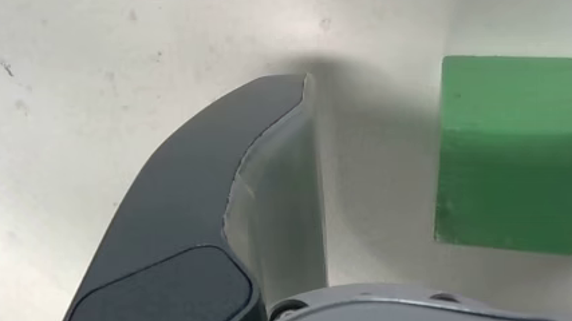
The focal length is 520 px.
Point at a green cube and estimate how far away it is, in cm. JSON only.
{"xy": [525, 154], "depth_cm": 12.5}
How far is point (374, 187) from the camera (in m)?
0.192
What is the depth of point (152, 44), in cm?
17.8
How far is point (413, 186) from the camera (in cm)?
18.8
